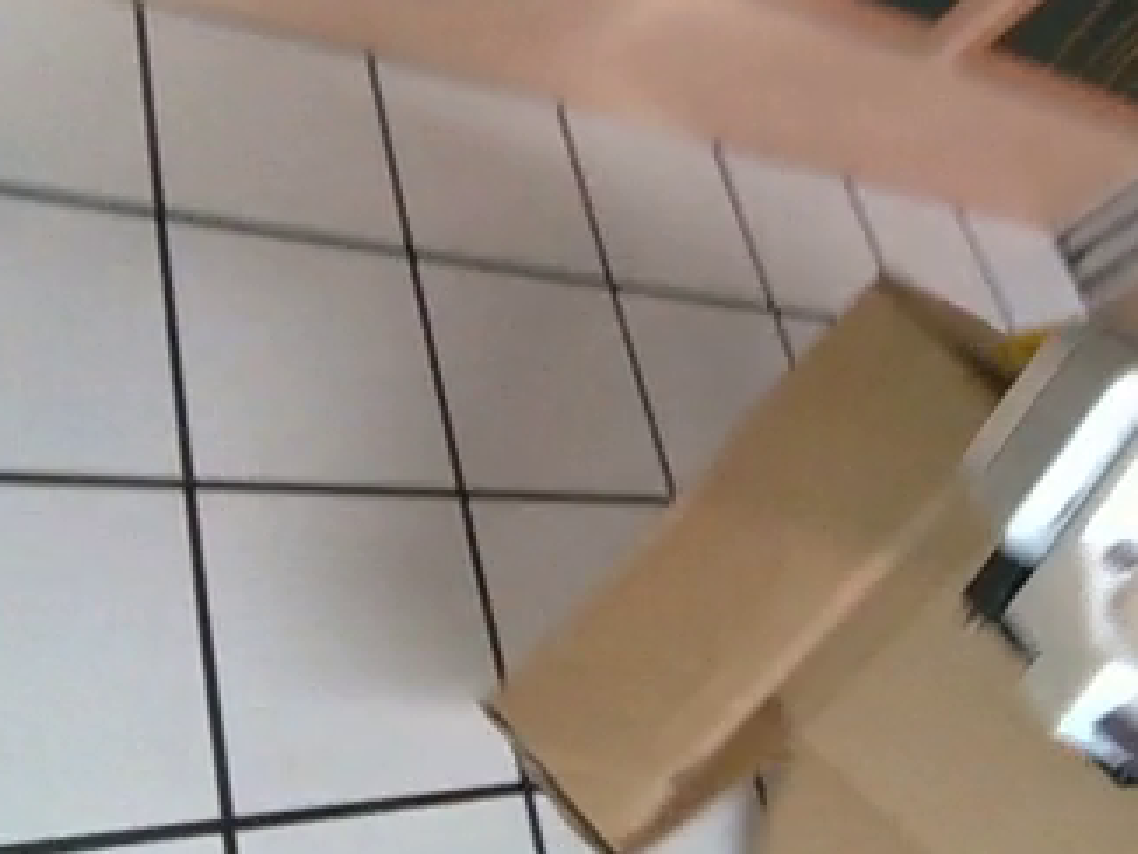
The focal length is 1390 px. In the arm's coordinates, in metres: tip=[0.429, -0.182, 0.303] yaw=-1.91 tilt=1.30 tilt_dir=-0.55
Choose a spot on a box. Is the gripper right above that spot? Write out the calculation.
Box: at (817, 554)
Where the gripper would land: below the picture
Offset right in the picture ≈ 0.148 m
Offset up in the picture ≈ 0.128 m
Picture right, in the arm's axes = (cos(yaw), sin(yaw)) = (cos(-1.91), sin(-1.91)) = (-0.333, -0.943)
Picture up, in the arm's axes = (-sin(yaw), cos(yaw)) = (0.943, -0.333)
Move = offset right × picture right + offset up × picture up = 0.148 × (-0.333, -0.943) + 0.128 × (0.943, -0.333) = (0.071, -0.182) m
New position = tip + move = (0.429, -0.182) + (0.071, -0.182) = (0.500, -0.364) m
Distance to move = √(0.071² + (-0.182)²) = 0.195 m
Lined up (within 0.02 m)? 0.195 ≥ 0.02, so no
